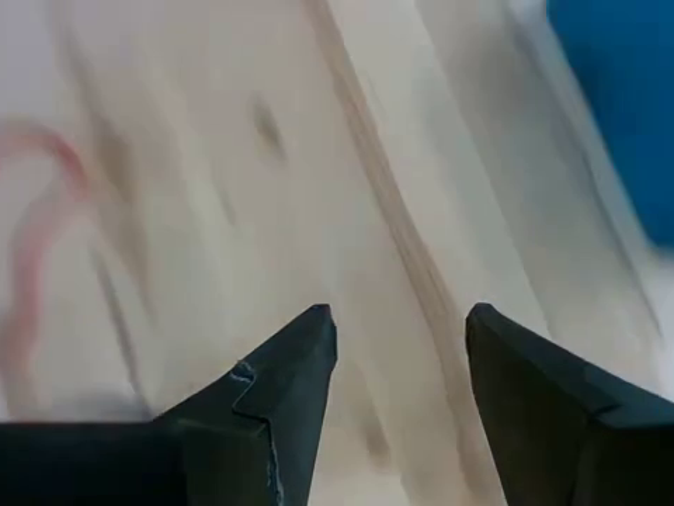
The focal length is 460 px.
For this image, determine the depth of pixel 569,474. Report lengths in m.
0.064 m
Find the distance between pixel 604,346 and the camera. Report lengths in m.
0.207 m
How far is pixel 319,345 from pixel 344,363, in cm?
11.2 cm
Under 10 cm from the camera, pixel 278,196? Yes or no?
no
